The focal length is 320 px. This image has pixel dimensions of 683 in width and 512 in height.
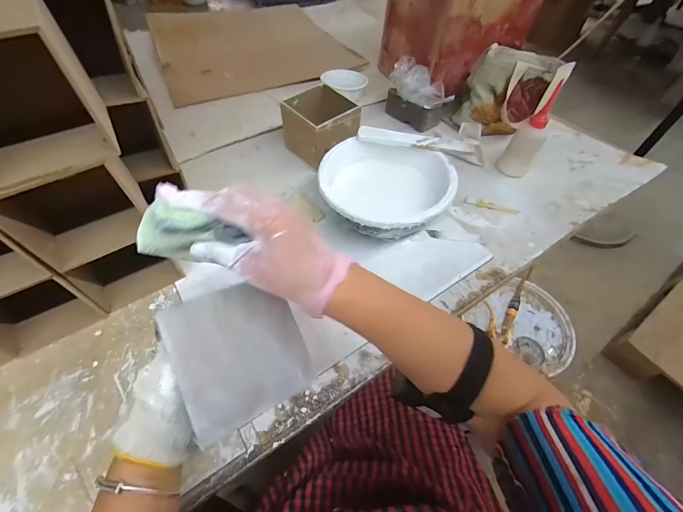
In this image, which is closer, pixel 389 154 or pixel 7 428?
pixel 7 428

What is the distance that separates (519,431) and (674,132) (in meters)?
2.289

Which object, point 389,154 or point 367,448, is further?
point 389,154

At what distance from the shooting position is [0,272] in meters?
0.357

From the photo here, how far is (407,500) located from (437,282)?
292 mm

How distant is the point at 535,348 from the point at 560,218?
16.28 inches

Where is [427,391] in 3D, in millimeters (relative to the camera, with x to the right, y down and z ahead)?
(75, 119, 284)

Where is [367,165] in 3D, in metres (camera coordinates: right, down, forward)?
(0.047, -0.162, 0.581)

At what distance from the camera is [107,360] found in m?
0.422

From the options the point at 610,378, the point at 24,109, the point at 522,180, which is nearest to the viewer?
the point at 24,109

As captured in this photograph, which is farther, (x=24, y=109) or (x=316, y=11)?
(x=316, y=11)

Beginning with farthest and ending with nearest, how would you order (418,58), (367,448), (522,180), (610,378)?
1. (610,378)
2. (418,58)
3. (522,180)
4. (367,448)

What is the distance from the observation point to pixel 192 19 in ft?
3.332

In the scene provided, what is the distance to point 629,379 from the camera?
1.062m

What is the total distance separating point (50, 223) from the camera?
1.418ft

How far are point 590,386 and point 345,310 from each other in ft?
4.038

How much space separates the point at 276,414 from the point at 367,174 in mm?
409

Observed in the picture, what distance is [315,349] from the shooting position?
1.395 feet

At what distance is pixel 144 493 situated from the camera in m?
0.256

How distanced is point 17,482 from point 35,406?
0.080 metres

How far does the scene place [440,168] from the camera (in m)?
0.560

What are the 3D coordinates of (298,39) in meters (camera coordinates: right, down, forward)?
(-0.134, -0.679, 1.013)

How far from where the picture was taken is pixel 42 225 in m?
0.428
